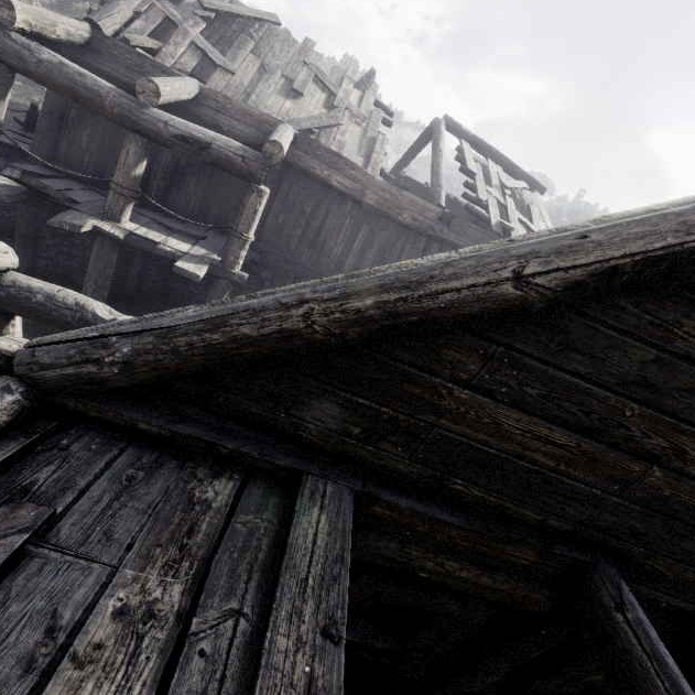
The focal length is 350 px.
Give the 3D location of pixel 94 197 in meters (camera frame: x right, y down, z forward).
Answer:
(-5.49, -3.25, 7.61)

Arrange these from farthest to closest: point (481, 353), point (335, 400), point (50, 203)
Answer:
point (50, 203)
point (335, 400)
point (481, 353)

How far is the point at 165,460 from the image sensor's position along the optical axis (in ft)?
7.78

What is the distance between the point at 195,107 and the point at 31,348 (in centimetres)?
816

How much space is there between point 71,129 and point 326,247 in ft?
20.9

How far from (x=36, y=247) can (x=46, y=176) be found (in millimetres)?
2253

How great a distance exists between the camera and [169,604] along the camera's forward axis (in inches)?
66.4

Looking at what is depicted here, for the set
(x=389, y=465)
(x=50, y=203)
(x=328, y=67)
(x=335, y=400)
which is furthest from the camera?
(x=328, y=67)

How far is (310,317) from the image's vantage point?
76.0 inches

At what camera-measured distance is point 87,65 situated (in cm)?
750

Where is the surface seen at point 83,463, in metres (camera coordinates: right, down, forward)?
(-1.61, 0.71, 2.15)

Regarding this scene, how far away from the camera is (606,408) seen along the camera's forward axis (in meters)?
2.34

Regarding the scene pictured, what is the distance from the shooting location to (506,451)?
2.52 m

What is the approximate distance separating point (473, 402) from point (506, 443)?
42 cm

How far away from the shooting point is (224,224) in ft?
30.1

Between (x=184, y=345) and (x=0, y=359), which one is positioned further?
(x=0, y=359)

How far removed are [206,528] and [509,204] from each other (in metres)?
12.7

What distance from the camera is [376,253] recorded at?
1009 cm

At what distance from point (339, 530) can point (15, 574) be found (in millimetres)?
1573

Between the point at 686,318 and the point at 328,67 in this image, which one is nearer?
the point at 686,318

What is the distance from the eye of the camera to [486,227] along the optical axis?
1627 centimetres

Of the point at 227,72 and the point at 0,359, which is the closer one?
the point at 0,359

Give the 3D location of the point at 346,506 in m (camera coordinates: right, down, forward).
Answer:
(-0.01, 1.06, 2.36)
